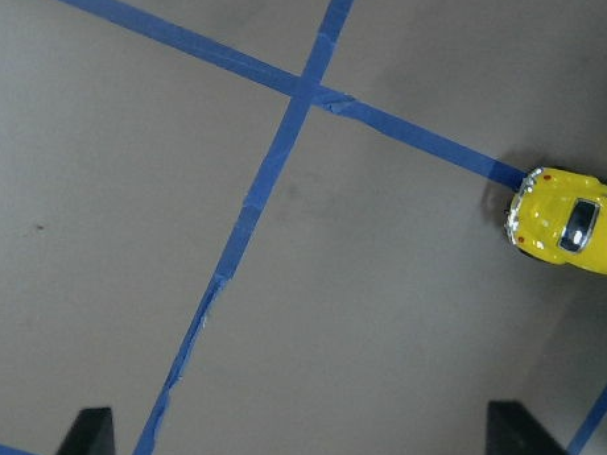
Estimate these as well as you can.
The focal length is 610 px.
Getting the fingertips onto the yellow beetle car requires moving 0.139 m to the right, 0.033 m up and 0.139 m forward.
